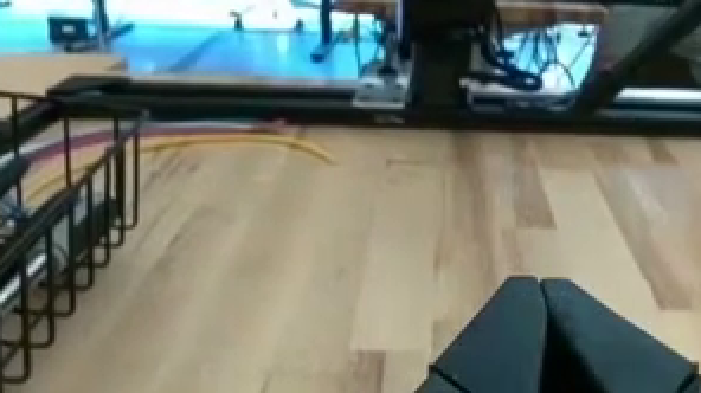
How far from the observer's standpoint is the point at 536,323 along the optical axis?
0.284 ft

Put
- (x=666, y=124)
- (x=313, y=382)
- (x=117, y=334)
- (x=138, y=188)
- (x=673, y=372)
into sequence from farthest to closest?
(x=666, y=124), (x=138, y=188), (x=117, y=334), (x=313, y=382), (x=673, y=372)

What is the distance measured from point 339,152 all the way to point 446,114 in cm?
10.8

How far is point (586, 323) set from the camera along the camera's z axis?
85 millimetres

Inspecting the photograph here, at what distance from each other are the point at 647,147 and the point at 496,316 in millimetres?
548

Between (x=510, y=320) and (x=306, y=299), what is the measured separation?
0.33 metres

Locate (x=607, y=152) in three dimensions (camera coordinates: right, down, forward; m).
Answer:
(0.202, -0.034, 0.578)

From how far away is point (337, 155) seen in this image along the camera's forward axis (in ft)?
1.92

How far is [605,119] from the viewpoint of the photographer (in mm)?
626

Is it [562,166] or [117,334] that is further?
[562,166]

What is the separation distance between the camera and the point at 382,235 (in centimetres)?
46.7

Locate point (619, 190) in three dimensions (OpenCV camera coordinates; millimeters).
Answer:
(190, -4, 519)

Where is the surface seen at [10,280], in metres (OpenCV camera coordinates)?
(-0.164, 0.041, 0.405)

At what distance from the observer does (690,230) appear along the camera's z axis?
0.46 metres

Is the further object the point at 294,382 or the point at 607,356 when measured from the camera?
the point at 294,382

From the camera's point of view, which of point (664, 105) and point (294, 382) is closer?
point (294, 382)

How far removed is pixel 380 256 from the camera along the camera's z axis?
1.466ft

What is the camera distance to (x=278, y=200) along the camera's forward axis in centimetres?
51.4

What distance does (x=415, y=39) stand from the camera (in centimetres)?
67.6

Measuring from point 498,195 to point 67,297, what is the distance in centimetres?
26.7

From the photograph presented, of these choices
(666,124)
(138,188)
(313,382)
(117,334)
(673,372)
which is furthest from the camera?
(666,124)

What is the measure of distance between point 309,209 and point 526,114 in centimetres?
23.2

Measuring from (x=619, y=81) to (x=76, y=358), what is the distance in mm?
505
